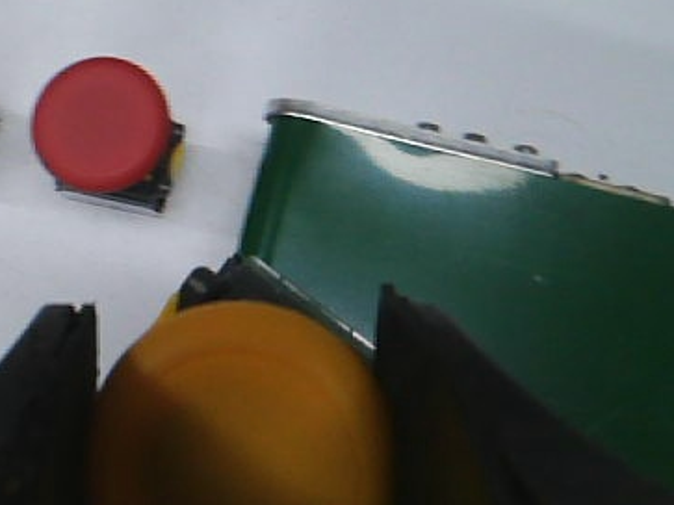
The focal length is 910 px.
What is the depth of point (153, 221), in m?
0.319
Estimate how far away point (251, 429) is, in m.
0.107
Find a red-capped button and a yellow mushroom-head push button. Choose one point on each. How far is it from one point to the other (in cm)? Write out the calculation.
Red-capped button: at (103, 125), depth ≈ 24.8 cm
Yellow mushroom-head push button: at (242, 450), depth ≈ 10.6 cm
Difference in the image plane ≈ 5.6 cm
Depth difference = 24.8 - 10.6 = 14.2 cm
Straight-line distance = sqrt(difference in the image plane^2 + depth difference^2) = sqrt(5.6^2 + 14.2^2) = 15.3 cm
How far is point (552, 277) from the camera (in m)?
0.248
